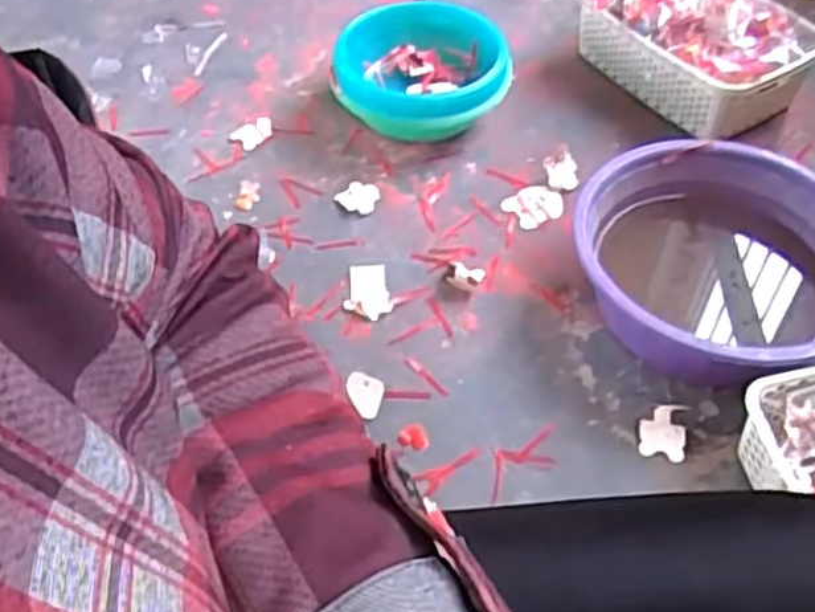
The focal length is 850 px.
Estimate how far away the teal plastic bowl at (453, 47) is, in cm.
116.6
